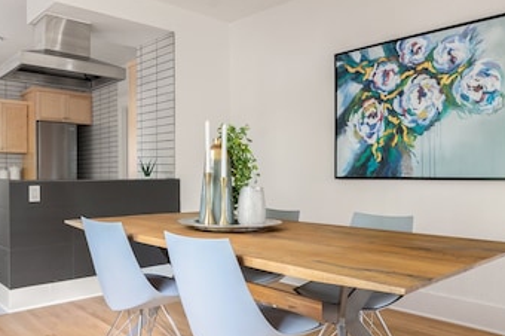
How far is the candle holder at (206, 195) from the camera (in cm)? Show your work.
Endpoints: (206, 171), (206, 225)
Physical size ≈ 23.7 cm
Size in the image = 225 - 171 = 54 px
Focal length ≈ 460 px
Depth = focal length × physical size / size in the image = 460 × 23.7 / 54 = 201.9 cm
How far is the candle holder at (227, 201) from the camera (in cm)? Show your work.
Endpoints: (227, 176), (226, 226)
Physical size ≈ 21.7 cm
Size in the image = √((227 - 226)² + (226 - 176)²) = 50 px
Depth = focal length × physical size / size in the image = 460 × 21.7 / 50 = 199.6 cm
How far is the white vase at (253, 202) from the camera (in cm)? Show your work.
Endpoints: (252, 183), (253, 226)
Physical size ≈ 19.1 cm
Size in the image = √((253 - 252)² + (226 - 183)²) = 43 px
Depth = focal length × physical size / size in the image = 460 × 19.1 / 43 = 204.3 cm
